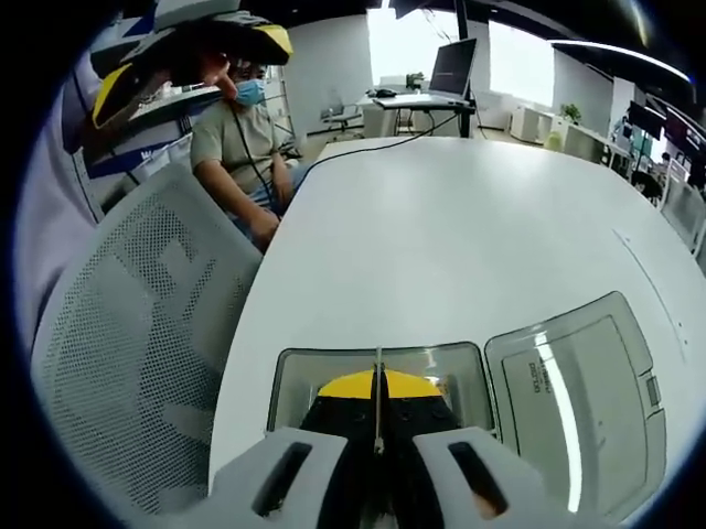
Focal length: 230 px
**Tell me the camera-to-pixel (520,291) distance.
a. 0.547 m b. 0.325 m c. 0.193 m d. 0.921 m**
c

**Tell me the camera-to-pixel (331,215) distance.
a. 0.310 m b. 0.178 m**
a

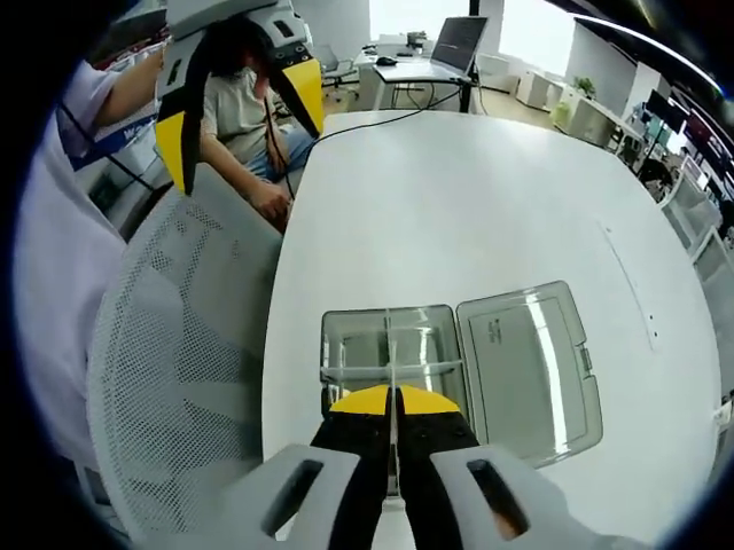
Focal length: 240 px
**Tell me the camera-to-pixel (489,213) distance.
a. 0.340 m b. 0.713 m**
a

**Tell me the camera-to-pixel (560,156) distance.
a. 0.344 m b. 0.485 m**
b

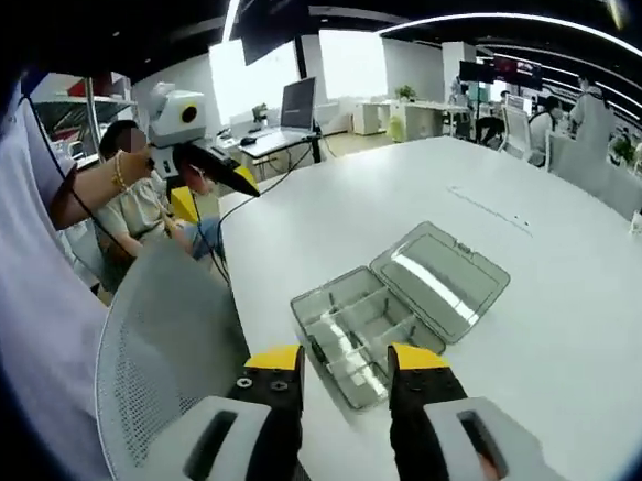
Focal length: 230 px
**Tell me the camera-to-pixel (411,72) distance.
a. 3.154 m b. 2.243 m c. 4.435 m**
c

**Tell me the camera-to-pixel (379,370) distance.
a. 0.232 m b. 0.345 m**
a

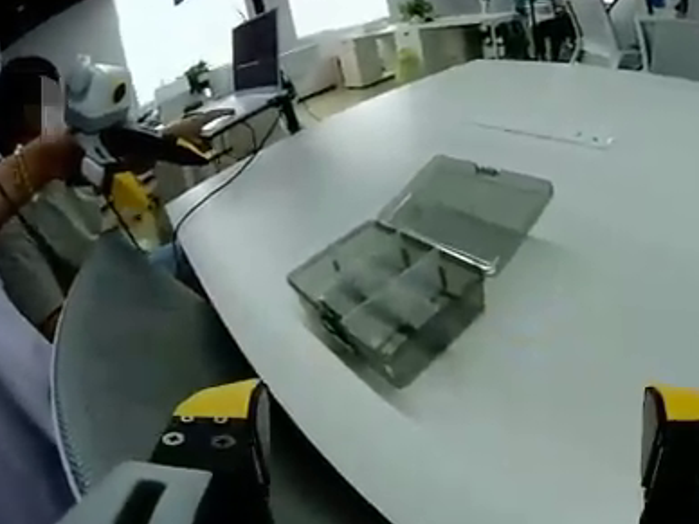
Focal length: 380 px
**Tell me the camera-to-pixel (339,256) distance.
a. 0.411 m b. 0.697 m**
a

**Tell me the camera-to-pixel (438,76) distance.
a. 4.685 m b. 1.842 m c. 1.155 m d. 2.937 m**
c

